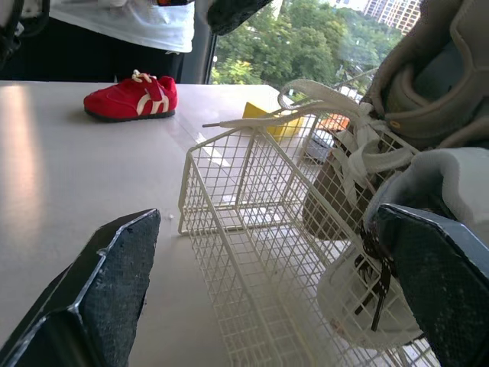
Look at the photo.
**Question:** If a flashlight at the white shoe at column 344, row 283 were aimed straight at the small red shoe at column 141, row 97, which way across the photo would its beam point, left or right?
1: left
2: right
**Answer:** 1: left

**Question:** Trading the positions of the small red shoe at column 141, row 97 and the white shoe at column 344, row 283, which of them, the small red shoe at column 141, row 97 or the white shoe at column 344, row 283, moves to the left?
1: the white shoe
2: the small red shoe
**Answer:** 1: the white shoe

